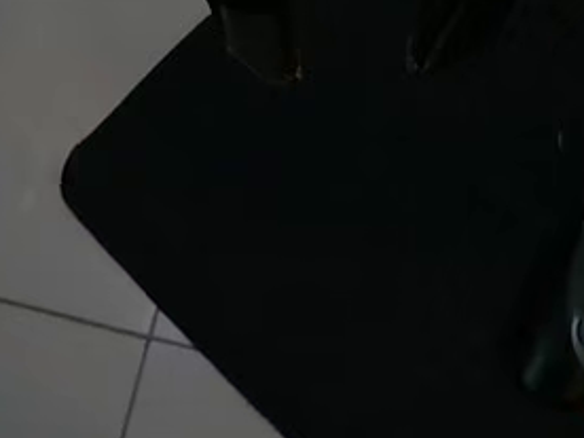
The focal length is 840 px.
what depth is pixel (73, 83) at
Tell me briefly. The estimated depth of pixel (73, 83) from the camera is 61.5 centimeters.
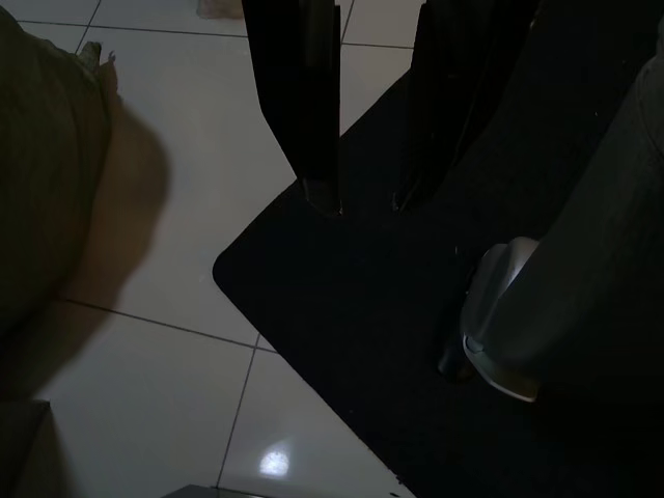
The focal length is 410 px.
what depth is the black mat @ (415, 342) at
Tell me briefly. The estimated depth of the black mat @ (415, 342) from the camera is 55.5 centimeters.
